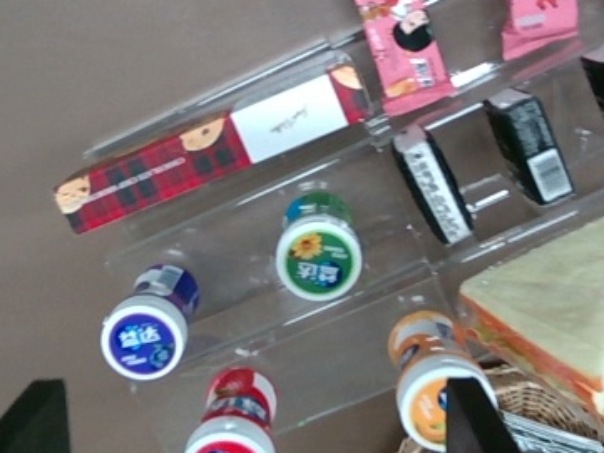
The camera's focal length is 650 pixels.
<question>what's the forward distance to the sandwich at pixel (569, 308) from the fingertips along the gripper's pointing direction
(A) 209 millimeters (B) 97 millimeters</question>
<answer>(A)</answer>
<question>To center the gripper on the sandwich at pixel (569, 308), go left or right?
(A) right (B) left</question>
<answer>(A)</answer>
